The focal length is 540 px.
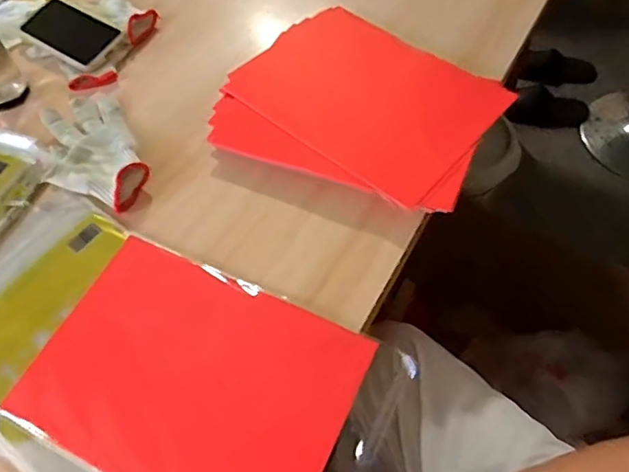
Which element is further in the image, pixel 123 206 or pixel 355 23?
pixel 355 23

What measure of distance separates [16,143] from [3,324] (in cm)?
24.0

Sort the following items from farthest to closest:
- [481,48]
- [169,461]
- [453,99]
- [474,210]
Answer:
[474,210]
[481,48]
[453,99]
[169,461]

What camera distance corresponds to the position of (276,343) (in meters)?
0.560

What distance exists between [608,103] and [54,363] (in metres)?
1.711

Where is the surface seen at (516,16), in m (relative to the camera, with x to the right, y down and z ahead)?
(0.282, -0.306, 0.759)

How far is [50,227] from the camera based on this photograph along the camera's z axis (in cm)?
60.5

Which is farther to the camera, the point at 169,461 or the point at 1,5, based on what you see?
the point at 1,5

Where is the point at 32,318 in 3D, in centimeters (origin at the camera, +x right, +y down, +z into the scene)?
(-28.9, 8.4, 55.3)

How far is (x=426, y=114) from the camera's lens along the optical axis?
0.700 metres

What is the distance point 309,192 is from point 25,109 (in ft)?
1.376

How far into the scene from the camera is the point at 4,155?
2.139 ft

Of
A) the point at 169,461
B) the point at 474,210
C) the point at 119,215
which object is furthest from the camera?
the point at 474,210

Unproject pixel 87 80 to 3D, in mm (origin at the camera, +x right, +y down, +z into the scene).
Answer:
(-311, -214, 735)

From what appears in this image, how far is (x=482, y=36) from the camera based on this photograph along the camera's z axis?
0.757 metres

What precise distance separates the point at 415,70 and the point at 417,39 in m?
0.124

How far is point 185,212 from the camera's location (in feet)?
2.041

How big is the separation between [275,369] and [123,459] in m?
0.169

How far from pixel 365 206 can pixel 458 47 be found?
0.320m

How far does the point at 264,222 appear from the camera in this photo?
607 mm

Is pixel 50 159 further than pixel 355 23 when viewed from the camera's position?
No

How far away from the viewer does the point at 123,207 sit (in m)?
0.615

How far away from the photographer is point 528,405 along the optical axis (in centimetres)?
98.0
